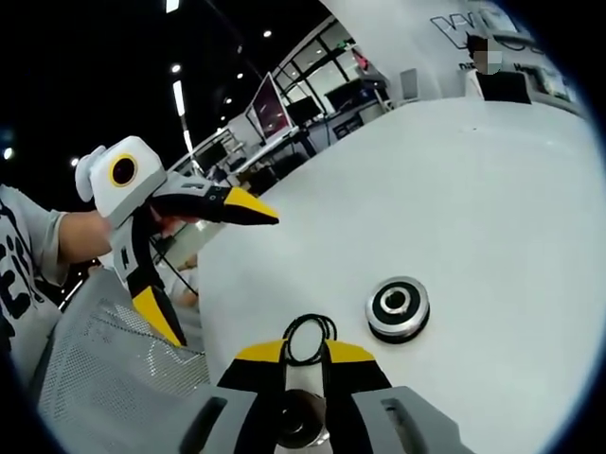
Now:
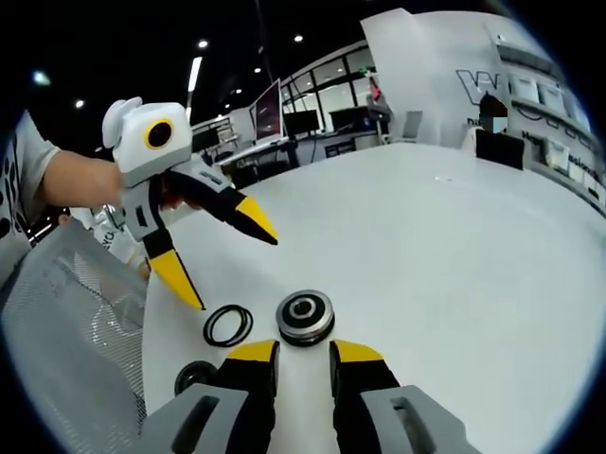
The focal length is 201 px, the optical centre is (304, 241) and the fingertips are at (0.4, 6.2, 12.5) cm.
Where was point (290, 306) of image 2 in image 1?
[380, 300]
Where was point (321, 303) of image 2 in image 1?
[415, 291]
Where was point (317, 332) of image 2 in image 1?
[417, 325]
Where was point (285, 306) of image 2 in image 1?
[375, 301]
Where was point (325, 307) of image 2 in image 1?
[420, 297]
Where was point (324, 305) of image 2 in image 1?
[418, 294]
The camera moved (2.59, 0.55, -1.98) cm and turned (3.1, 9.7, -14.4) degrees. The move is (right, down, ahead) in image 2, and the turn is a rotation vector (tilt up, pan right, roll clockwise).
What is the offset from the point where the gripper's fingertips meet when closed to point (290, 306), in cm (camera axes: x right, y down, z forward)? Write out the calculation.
Match in image 1: (380, 300)
Lens distortion: too large to triangulate
Depth ≈ 14.3 cm
Right of the camera ≈ -1.1 cm
Down from the camera ≈ 4.8 cm
Offset = (right, down, depth) - fingertips = (-1.1, 4.8, 14.3) - (0.4, 6.2, 12.5) = (-1.5, -1.4, 1.8) cm
Would the fingertips close on that exact spot? no
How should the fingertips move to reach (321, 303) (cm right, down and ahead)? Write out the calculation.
Match in image 1: (415, 291)
Lens distortion: too large to triangulate
Depth ≈ 14.0 cm
Right of the camera ≈ 1.2 cm
Down from the camera ≈ 4.5 cm
Offset = (right, down, depth) - fingertips = (1.2, 4.5, 14.0) - (0.4, 6.2, 12.5) = (0.8, -1.7, 1.5) cm
Would the fingertips close on that exact spot? maybe
